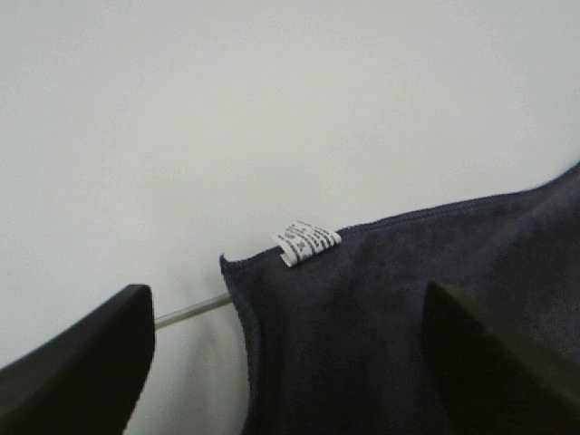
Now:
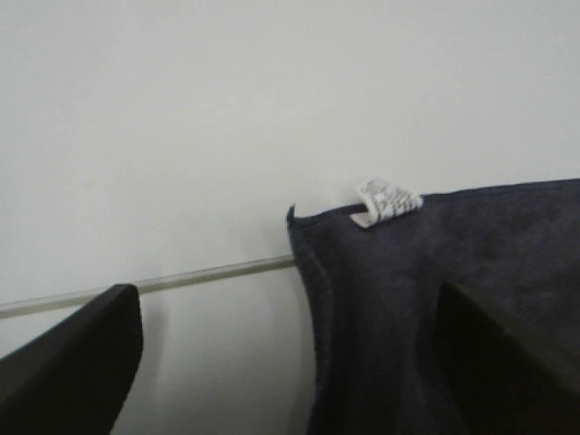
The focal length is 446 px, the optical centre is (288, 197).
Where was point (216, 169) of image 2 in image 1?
[157, 222]
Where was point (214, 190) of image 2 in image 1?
[157, 243]
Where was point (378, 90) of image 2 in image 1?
[304, 119]
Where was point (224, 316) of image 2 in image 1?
[171, 360]
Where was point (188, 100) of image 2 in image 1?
[129, 159]
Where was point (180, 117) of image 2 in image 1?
[123, 177]
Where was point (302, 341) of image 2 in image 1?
[242, 371]
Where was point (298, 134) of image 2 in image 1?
[232, 175]
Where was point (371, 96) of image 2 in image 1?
[297, 127]
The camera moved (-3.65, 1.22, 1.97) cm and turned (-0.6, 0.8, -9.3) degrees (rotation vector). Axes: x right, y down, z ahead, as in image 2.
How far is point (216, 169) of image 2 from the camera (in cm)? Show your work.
Match in image 1: (157, 222)
Lens distortion: small
With the camera's turn undone = (157, 222) rotated by (0.6, -0.8, 9.3) degrees = (148, 195)
Disparity in x = 148 - 216 = -68 px
Pixels from centre = 148 - 288 = -140 px
Depth = (focal length * move right - pixels from centre * move ahead) / disparity = (446 * (-3.65) - (-140) * 1.97) / (-68) = (-1627.9 - (-275.8)) / (-68) = -1352.1 / (-68) = 19.9 cm
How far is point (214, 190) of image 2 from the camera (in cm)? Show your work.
Match in image 1: (157, 243)
Lens distortion: small
With the camera's turn undone = (157, 243) rotated by (0.6, -0.8, 9.3) degrees = (145, 216)
Disparity in x = 145 - 214 = -69 px
Pixels from centre = 145 - 288 = -143 px
Depth = (focal length * move right - pixels from centre * move ahead) / disparity = (446 * (-3.65) - (-143) * 1.97) / (-69) = (-1627.9 - (-281.71)) / (-69) = -1346.19 / (-69) = 19.5 cm
